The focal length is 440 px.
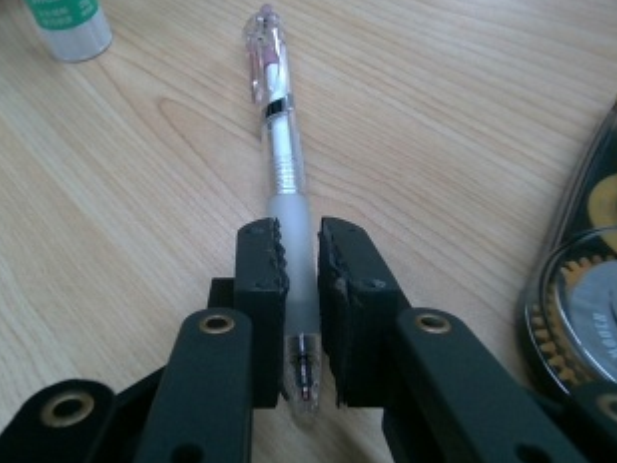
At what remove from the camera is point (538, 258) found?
119mm

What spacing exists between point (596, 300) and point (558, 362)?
1.6cm

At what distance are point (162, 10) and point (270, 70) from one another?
2.96 inches

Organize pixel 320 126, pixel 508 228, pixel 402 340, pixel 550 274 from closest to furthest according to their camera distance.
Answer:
pixel 402 340 → pixel 550 274 → pixel 508 228 → pixel 320 126

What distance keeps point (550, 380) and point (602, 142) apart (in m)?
0.067

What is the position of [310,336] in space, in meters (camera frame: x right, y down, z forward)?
(0.000, 0.021, 0.087)

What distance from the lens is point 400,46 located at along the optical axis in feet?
0.545

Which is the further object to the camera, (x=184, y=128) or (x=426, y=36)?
(x=426, y=36)

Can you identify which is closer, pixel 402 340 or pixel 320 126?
pixel 402 340

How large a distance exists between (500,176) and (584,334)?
0.053m

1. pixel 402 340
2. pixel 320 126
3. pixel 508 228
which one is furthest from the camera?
pixel 320 126

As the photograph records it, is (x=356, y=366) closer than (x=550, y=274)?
Yes

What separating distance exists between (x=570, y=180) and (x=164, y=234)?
4.64 inches

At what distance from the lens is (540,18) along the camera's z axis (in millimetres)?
174

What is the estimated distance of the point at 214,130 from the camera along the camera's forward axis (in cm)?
14.4

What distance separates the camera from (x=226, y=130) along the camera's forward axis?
14.4cm

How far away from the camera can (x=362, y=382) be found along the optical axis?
76 mm

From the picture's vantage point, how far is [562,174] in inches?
5.27

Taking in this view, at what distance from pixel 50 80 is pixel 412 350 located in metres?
0.169

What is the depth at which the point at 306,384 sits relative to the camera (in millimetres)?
83

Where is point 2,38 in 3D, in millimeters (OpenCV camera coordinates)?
(-134, -85, 176)

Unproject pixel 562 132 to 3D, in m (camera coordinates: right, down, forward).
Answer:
(0.078, -0.031, 0.142)

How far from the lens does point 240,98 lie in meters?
0.152
